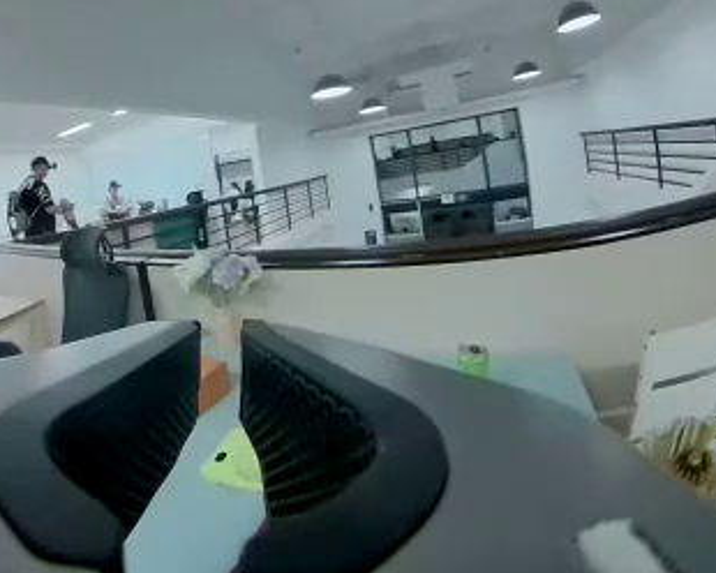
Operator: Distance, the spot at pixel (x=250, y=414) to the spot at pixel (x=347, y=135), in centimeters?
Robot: 677.7cm.
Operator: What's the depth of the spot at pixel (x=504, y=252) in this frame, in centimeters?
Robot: 87.8cm.
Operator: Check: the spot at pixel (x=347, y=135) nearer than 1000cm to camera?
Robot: Yep.
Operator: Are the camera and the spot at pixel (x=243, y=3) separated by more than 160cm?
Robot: Yep.
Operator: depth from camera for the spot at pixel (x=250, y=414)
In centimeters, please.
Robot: 11.5cm.
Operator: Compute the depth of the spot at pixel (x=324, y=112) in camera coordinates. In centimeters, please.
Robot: 601.7cm.
